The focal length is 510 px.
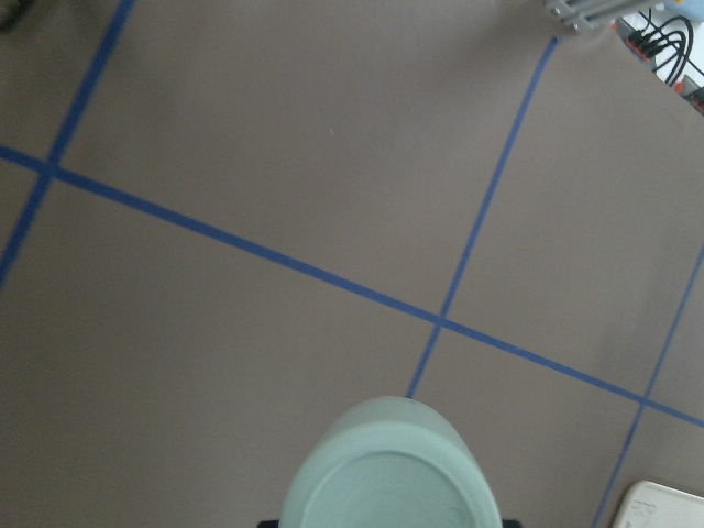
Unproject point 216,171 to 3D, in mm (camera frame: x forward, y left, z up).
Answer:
(445, 118, 83)

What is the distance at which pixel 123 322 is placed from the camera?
43.0cm

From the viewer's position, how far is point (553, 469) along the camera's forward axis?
673mm

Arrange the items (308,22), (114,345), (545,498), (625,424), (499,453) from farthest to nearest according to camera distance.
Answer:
(625,424) > (545,498) > (499,453) > (308,22) > (114,345)

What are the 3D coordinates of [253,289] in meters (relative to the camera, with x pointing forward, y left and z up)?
(0.472, 0.091, -0.022)

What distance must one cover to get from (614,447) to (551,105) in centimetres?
48.1

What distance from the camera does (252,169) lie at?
457 mm

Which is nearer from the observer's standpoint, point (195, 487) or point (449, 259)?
point (195, 487)

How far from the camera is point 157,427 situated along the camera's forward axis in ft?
1.488

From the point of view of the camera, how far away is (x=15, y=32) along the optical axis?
1.224ft

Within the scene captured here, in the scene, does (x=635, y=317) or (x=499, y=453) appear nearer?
(x=499, y=453)

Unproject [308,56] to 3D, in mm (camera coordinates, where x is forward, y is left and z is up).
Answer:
(465, 40, 191)

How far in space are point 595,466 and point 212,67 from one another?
69.5 centimetres

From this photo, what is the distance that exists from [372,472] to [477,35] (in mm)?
515

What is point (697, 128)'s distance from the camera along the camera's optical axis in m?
0.700

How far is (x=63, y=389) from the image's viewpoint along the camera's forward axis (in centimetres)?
41.8

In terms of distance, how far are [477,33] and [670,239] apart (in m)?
0.411

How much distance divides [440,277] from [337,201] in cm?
14.8

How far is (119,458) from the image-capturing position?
1.454ft

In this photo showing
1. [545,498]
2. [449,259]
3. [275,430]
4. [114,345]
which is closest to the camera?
[114,345]

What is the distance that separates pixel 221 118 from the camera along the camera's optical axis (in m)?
0.441

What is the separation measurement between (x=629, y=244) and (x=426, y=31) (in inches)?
15.51
